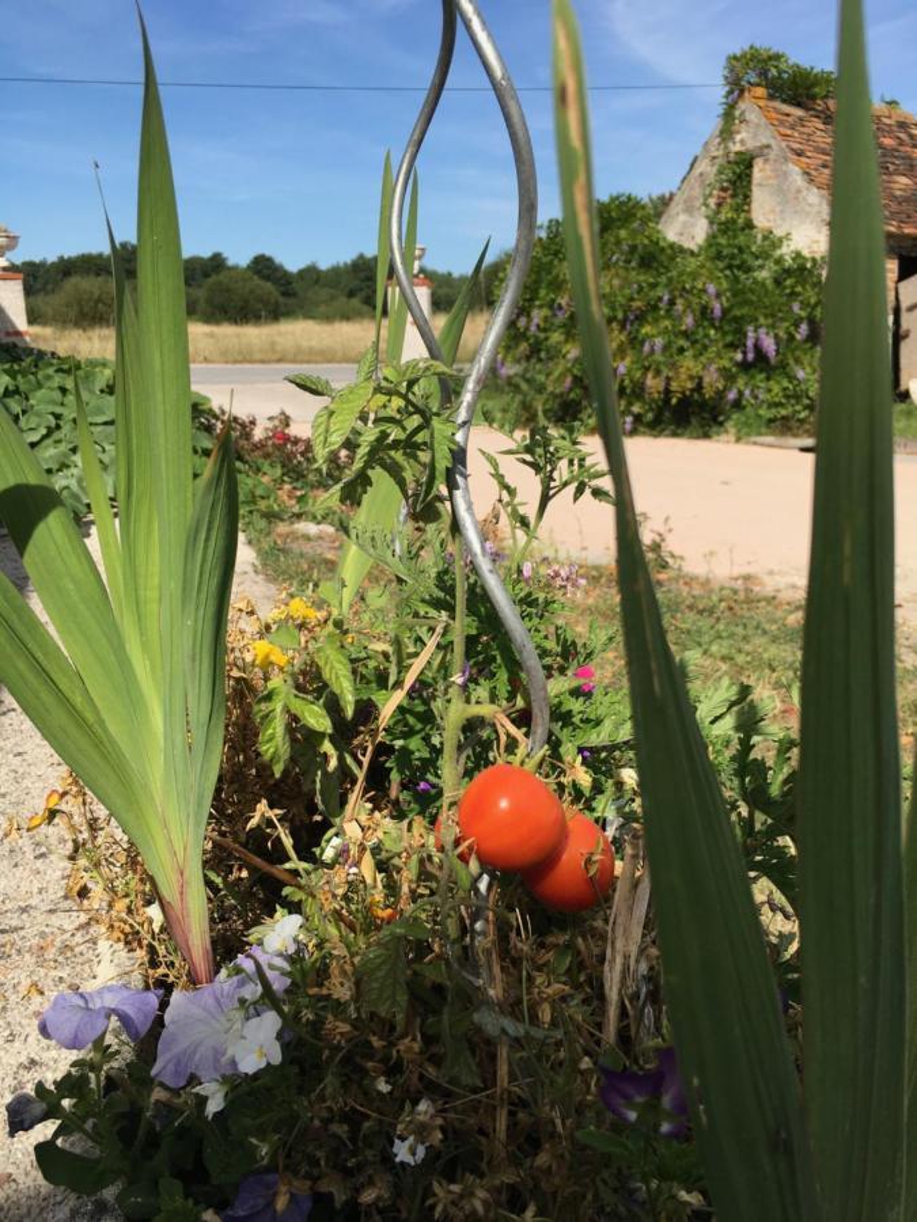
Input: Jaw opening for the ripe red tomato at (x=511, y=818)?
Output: 0.061 m
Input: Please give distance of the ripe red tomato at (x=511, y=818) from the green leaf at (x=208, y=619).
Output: 0.208 m
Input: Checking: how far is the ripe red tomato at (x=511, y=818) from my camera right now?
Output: 0.870 m
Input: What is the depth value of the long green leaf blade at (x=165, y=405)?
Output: 0.890 m
